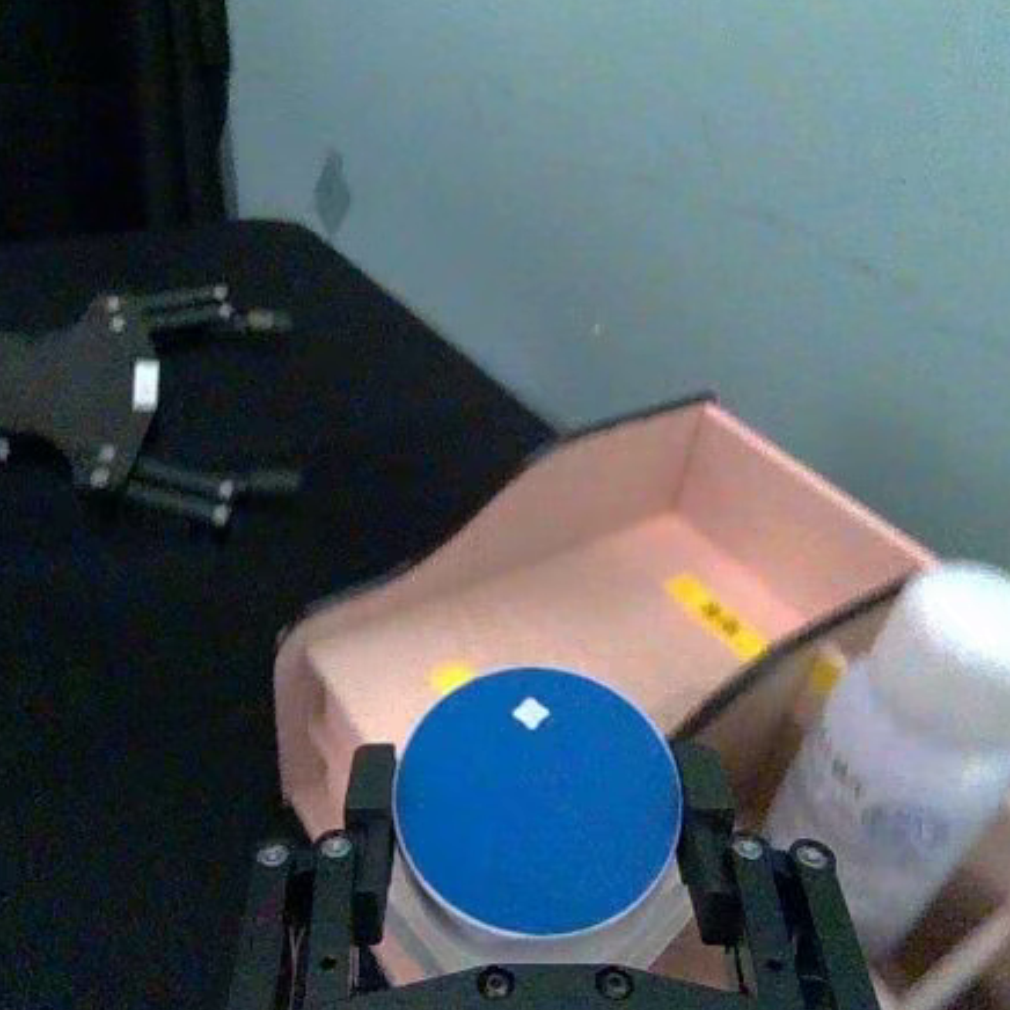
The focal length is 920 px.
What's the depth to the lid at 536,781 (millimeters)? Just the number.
135

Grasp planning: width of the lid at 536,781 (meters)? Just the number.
0.041

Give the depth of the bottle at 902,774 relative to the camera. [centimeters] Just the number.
20.2

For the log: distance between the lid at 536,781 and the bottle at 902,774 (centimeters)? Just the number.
11.0

